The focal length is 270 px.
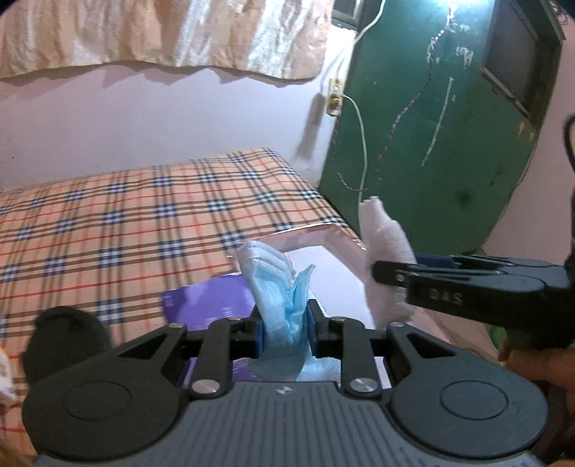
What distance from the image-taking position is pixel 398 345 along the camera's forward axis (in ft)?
0.258

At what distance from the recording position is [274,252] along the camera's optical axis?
0.465 ft

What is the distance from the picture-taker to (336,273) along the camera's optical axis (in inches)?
15.76

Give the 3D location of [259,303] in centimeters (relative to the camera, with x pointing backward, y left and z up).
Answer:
(-12.3, 1.3, -2.7)

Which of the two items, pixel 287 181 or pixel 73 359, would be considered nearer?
pixel 73 359

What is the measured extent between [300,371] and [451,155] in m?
0.783

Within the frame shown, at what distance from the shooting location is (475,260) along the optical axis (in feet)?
0.577

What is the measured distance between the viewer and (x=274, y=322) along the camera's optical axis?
12.0 centimetres

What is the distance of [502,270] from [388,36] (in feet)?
3.321

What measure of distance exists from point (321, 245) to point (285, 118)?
2.681 feet

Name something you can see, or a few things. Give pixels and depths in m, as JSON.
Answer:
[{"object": "cloth", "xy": [386, 252], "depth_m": 0.210}, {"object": "purple packet", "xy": [208, 302], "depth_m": 0.235}, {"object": "plaid bed", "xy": [126, 223], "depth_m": 0.393}]

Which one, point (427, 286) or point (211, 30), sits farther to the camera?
point (211, 30)

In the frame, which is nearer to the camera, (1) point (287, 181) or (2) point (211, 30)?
(1) point (287, 181)

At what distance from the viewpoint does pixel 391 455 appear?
0.119 feet

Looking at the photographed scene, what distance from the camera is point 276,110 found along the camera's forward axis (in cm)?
101.2

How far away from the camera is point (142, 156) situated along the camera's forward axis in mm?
900

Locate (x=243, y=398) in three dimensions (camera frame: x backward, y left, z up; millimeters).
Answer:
(-55, 10, -36)

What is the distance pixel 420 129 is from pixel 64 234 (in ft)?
3.132
